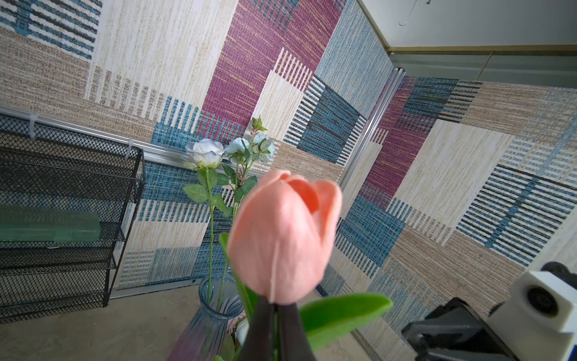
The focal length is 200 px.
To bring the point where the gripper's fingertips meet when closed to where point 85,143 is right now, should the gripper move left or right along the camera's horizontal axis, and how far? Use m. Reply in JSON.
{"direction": "left", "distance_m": 0.342}

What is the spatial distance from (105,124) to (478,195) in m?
0.96

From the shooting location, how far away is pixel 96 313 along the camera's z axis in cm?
47.4

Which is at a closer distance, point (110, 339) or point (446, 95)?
point (110, 339)

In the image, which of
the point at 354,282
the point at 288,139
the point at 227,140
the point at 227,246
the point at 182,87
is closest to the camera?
the point at 227,246

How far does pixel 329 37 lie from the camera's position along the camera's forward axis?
58.4 cm

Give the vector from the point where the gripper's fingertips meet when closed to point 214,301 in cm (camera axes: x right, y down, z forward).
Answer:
(-13.3, 19.2, 31.9)

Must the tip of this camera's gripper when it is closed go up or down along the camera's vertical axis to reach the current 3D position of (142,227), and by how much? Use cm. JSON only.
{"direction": "down", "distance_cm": 7.6}

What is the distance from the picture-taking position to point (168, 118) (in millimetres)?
437

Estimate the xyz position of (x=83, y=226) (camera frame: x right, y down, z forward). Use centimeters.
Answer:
(-32.5, 8.1, 33.6)

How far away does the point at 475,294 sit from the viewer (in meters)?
0.58

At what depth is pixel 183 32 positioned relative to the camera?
1.258 ft

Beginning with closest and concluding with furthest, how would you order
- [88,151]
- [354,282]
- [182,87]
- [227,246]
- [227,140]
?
1. [227,246]
2. [88,151]
3. [182,87]
4. [227,140]
5. [354,282]

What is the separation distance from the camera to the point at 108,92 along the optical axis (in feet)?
1.19

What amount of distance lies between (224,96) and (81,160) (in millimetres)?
296

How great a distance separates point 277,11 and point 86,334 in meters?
0.79

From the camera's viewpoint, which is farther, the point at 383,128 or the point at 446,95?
the point at 383,128

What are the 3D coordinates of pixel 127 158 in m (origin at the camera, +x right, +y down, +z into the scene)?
(-0.308, -0.031, 0.412)

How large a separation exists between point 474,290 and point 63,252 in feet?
3.41

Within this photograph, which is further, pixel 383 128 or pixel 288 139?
pixel 383 128

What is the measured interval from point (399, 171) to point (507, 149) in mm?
283

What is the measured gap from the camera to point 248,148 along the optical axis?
19.74 inches

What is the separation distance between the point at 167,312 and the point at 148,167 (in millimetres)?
371

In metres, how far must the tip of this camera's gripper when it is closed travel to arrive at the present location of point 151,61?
0.45

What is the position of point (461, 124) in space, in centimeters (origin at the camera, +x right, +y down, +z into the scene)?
(59.9, -15.5, 66.1)

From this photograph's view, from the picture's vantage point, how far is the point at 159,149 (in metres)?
0.44

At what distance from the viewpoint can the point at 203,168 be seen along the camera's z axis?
0.41 metres
